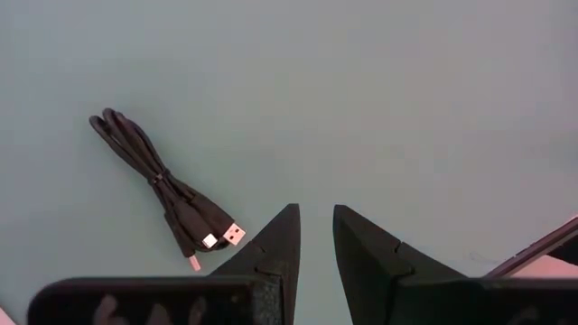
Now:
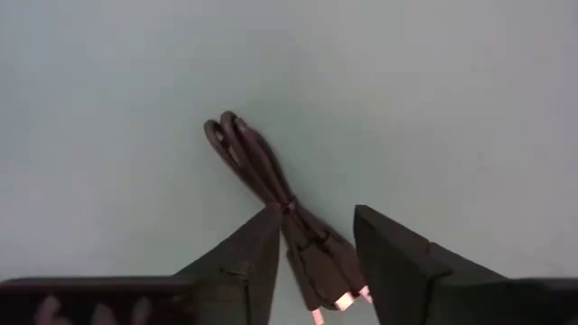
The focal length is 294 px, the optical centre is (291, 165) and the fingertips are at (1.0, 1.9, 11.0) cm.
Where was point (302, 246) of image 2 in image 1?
[174, 202]
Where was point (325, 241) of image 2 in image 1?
[192, 200]
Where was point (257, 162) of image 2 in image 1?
[135, 143]
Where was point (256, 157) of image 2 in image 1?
[134, 140]
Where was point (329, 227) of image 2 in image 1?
[195, 189]
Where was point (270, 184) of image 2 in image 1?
[145, 160]
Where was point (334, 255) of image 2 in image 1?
[200, 209]
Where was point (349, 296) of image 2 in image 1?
[213, 236]
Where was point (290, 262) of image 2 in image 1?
[167, 220]
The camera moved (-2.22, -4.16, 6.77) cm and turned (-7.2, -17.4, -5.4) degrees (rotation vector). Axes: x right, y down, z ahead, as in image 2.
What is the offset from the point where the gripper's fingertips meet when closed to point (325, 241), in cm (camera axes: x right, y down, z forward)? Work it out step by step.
In image 1: (192, 200)
Lens distortion: small
With the camera's turn undone = (192, 200) rotated by (7.2, 17.4, 5.4) degrees = (284, 157)
Parallax in y = 157 - 241 = -84 px
Pixels from centre = 157 - 165 = -8 px
Depth = (focal length * move down - pixels from centre * move ahead) / parallax = (294 * (-4.16) - (-8) * 6.77) / (-84) = (-1223.04 - (-54.16)) / (-84) = -1168.88 / (-84) = 13.9 cm
Right of the camera = (x - centre x) * depth / focal length = (325 - 291) * 13.9 / 294 = 1.6 cm
Down from the camera = (y - centre y) * depth / focal length = (241 - 165) * 13.9 / 294 = 3.6 cm
Offset = (right, down, depth) - fingertips = (1.6, 3.6, 13.9) - (1.0, 1.9, 11.0) = (0.6, 1.7, 2.9) cm
Between the fingers? no
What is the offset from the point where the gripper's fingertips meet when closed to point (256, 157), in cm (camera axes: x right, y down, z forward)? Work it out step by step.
In image 1: (134, 140)
Lens distortion: small
With the camera's turn undone = (134, 140) rotated by (7.2, 17.4, 5.4) degrees = (238, 97)
Parallax in y = 97 - 157 = -60 px
Pixels from centre = 97 - 165 = -68 px
Depth = (focal length * move down - pixels from centre * move ahead) / parallax = (294 * (-4.16) - (-68) * 6.77) / (-60) = (-1223.04 - (-460.36)) / (-60) = -762.68 / (-60) = 12.7 cm
Right of the camera = (x - centre x) * depth / focal length = (256 - 291) * 12.7 / 294 = -1.5 cm
Down from the camera = (y - centre y) * depth / focal length = (157 - 165) * 12.7 / 294 = -0.3 cm
Offset = (right, down, depth) - fingertips = (-1.5, -0.3, 12.7) - (1.0, 1.9, 11.0) = (-2.5, -2.2, 1.7) cm
Between the fingers? no
